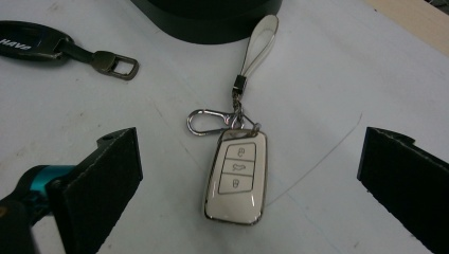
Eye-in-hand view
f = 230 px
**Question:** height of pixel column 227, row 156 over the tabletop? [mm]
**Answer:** 16

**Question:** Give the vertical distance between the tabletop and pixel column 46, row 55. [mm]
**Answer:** 16

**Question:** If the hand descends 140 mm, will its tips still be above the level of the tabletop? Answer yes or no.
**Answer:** No.

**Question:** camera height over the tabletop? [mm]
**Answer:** 174

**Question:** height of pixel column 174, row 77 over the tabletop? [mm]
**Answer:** 0

